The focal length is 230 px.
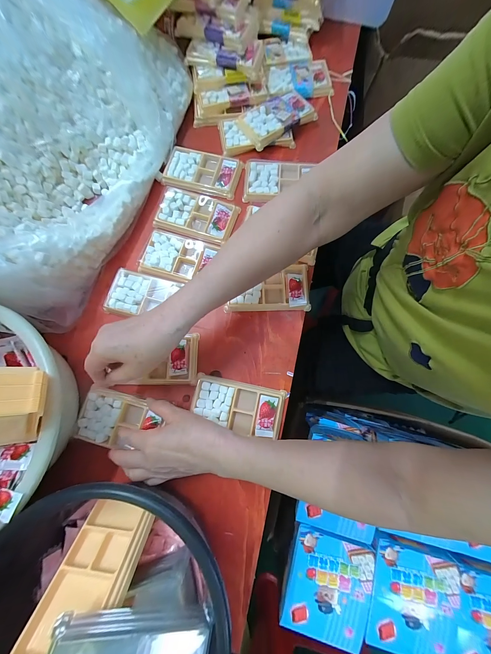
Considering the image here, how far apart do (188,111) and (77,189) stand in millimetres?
261

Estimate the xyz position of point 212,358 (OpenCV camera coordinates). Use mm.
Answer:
(-49, 50, 359)

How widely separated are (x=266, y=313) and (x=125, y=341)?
208 mm

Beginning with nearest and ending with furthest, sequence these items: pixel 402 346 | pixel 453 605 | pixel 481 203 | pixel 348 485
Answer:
1. pixel 481 203
2. pixel 348 485
3. pixel 402 346
4. pixel 453 605

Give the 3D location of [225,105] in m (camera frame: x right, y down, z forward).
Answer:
(-0.033, -0.420, 0.439)

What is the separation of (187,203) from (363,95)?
603 millimetres

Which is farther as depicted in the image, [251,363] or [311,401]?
[311,401]

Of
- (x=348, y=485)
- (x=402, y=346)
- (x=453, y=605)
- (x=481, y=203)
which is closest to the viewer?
(x=481, y=203)

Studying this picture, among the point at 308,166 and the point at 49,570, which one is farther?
the point at 308,166

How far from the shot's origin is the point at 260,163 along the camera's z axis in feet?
1.378

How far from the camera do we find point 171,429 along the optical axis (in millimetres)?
278

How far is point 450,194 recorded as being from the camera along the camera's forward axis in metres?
0.193

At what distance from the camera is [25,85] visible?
1.191ft

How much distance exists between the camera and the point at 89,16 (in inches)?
14.09

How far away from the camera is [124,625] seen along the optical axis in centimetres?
20.3

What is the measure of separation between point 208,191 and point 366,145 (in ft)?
0.882

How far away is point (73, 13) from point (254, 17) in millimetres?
313

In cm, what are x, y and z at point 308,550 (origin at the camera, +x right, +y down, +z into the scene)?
(12.1, 41.7, 41.0)

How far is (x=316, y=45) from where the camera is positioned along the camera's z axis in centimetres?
49.0

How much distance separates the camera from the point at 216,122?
454 mm

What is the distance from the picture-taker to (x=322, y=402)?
644 mm

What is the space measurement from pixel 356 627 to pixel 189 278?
26.38 inches

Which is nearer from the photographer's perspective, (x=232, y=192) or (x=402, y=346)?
(x=402, y=346)
